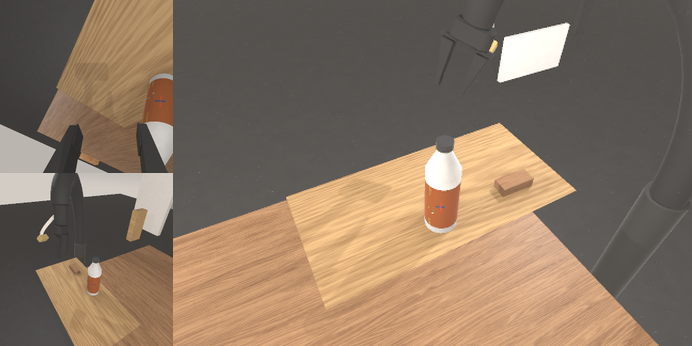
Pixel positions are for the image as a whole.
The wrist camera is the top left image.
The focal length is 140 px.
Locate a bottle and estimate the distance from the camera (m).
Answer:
(162,113), 0.212 m

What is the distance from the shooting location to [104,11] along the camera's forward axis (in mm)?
253

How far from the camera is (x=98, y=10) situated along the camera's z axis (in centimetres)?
25.7

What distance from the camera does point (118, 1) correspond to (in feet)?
0.764

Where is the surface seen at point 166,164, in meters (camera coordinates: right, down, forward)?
(0.402, 0.390, 0.604)

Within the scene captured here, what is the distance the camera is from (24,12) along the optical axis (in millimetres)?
1226

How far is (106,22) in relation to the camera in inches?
10.41

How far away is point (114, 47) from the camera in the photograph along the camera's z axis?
0.292 m

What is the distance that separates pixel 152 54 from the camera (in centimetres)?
26.1

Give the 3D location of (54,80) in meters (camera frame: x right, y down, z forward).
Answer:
(-0.326, -0.050, 1.714)

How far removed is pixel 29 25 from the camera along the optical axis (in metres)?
1.292
